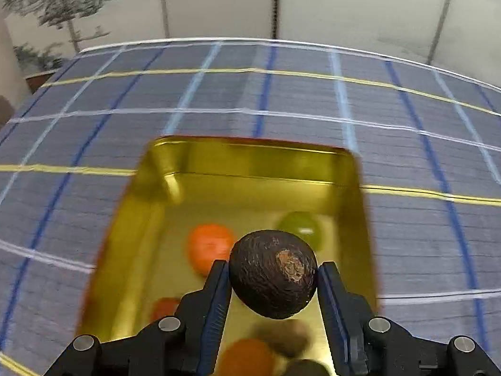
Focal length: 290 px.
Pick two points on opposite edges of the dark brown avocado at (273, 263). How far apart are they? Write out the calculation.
Physical size ≈ 3.6 cm
Edges: (273, 229), (273, 319)
Apparent size = 319 − 229 = 90 px
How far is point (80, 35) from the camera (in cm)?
95.8
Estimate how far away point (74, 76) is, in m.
0.419
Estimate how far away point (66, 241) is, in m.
0.220
